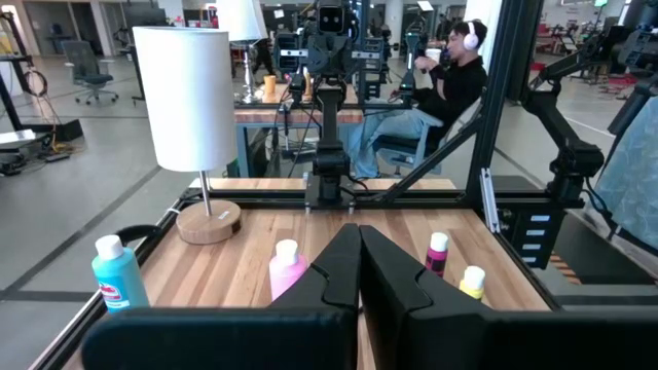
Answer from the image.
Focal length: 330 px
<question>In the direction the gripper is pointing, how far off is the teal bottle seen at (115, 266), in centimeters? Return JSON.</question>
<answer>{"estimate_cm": 27.0}</answer>
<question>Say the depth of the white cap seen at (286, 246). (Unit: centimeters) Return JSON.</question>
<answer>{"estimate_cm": 42.2}</answer>
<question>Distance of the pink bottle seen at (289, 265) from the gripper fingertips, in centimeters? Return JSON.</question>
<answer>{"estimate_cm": 32.5}</answer>
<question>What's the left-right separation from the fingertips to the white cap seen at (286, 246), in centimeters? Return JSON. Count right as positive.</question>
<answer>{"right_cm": -6.8}</answer>
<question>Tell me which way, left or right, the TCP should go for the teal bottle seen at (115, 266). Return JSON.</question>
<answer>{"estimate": "left"}</answer>
